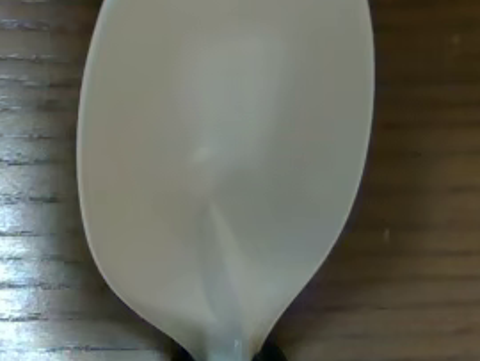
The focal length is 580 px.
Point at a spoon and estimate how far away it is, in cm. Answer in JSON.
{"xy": [230, 77], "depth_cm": 7.6}
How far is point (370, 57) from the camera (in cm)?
7.7
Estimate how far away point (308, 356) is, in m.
0.098
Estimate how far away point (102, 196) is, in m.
0.082
